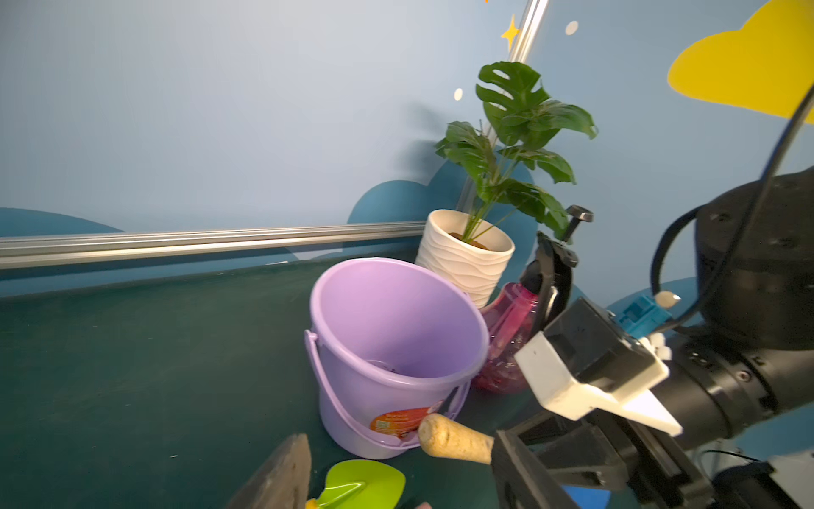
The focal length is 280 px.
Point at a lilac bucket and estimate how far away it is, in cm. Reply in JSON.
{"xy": [397, 343], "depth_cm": 44.7}
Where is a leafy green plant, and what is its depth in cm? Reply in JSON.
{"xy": [527, 117], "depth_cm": 49.9}
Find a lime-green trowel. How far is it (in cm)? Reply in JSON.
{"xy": [363, 483], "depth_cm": 31.4}
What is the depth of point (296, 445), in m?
0.083
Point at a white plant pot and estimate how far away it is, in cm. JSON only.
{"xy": [473, 267], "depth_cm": 56.7}
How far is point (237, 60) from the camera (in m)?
0.421
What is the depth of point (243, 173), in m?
0.509
